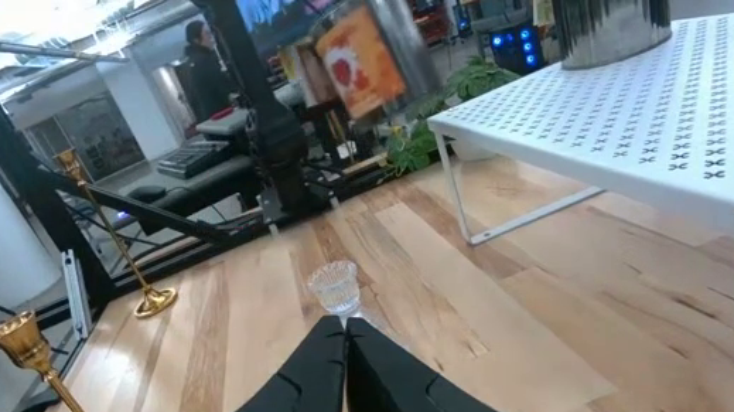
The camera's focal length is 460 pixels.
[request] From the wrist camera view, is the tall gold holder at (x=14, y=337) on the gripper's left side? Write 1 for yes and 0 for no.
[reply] 1
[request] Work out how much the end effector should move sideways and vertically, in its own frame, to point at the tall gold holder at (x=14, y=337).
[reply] Left 193 millimeters; down 95 millimeters.
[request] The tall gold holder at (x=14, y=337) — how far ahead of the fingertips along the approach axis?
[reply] About 157 millimeters.
